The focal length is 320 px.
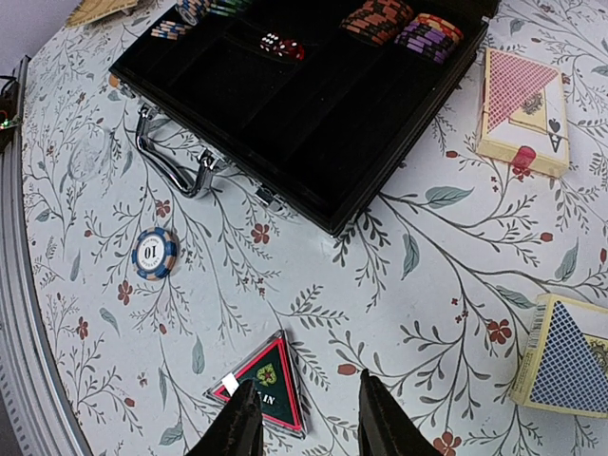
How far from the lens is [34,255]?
267 millimetres

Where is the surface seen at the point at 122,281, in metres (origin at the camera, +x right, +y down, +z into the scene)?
(-0.146, 0.044, 0.228)

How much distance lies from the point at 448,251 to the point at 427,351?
61 mm

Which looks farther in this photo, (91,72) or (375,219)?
(91,72)

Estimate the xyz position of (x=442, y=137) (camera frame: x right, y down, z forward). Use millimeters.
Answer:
(94, -61, 203)

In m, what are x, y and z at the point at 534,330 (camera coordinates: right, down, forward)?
(0.133, 0.060, 0.150)

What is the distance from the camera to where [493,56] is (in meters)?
0.190

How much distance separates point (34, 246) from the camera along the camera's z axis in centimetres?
27.0

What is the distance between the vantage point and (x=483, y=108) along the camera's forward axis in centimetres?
18.3

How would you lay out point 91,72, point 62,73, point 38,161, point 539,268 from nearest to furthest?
point 539,268
point 38,161
point 91,72
point 62,73

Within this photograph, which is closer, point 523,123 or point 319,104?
point 523,123

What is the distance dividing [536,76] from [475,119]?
0.062 metres

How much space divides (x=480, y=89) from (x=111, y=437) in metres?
0.401

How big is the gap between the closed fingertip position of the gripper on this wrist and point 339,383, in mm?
92

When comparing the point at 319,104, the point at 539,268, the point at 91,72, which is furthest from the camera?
the point at 91,72

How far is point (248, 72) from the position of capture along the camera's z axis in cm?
25.1

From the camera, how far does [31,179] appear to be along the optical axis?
0.307 meters

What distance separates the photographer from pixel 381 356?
17.4cm

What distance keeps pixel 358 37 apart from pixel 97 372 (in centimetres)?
33.6

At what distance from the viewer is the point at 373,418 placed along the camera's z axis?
74mm

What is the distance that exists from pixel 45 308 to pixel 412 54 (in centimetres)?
39.2

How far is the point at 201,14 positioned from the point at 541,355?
0.387 m

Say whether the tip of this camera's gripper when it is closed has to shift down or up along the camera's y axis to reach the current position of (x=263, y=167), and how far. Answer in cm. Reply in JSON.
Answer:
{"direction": "up", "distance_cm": 8.6}

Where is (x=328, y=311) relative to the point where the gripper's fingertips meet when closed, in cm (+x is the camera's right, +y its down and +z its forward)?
(1.2, -0.2, 9.5)

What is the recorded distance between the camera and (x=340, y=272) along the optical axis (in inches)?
7.62

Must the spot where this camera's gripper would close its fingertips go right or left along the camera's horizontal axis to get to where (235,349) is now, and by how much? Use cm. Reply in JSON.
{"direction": "left", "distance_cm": 4.6}

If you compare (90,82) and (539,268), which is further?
(90,82)
